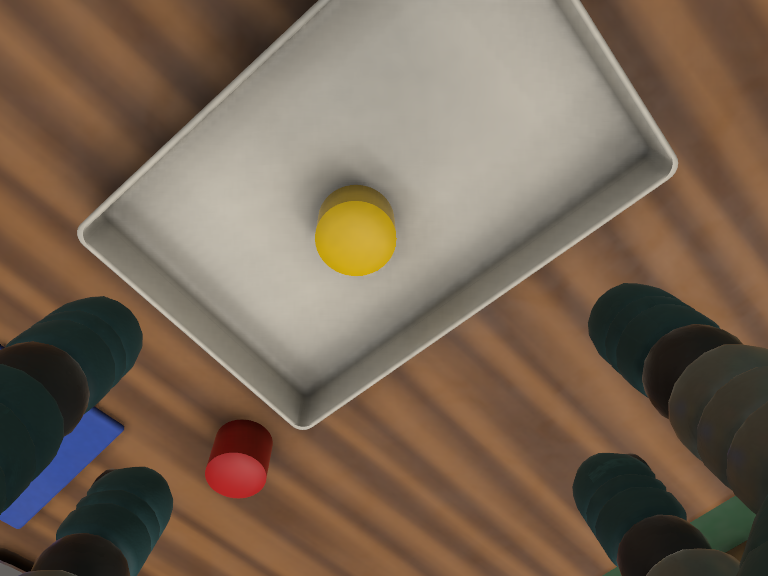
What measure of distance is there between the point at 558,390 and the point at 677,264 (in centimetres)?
10.2

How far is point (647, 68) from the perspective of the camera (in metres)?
0.309

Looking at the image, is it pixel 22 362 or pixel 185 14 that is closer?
pixel 22 362

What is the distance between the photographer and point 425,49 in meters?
0.299

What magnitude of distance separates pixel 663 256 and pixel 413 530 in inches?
9.75

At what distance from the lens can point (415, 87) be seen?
0.307m

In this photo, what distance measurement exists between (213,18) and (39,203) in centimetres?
13.3

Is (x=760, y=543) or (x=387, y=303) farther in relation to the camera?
(x=387, y=303)

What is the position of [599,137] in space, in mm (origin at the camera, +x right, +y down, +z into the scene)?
(107, -75, 321)

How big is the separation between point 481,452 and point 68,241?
276mm

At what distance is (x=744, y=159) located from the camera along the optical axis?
331 millimetres

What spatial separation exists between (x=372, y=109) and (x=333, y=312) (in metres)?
0.115

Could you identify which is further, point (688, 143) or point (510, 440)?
point (510, 440)

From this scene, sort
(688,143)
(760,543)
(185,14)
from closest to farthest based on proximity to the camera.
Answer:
(760,543) < (185,14) < (688,143)

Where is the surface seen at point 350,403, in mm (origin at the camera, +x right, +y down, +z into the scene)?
(-21, 71, 396)

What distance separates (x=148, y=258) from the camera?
33.9 centimetres

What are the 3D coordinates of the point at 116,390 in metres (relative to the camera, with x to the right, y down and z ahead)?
(-0.161, 0.062, 0.387)

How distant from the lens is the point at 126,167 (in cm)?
32.4

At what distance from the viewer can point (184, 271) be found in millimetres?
349

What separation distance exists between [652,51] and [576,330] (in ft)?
0.509

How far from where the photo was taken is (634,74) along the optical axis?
310 millimetres

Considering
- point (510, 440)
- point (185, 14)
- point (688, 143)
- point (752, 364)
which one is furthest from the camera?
point (510, 440)

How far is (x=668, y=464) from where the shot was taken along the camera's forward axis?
42.7 cm
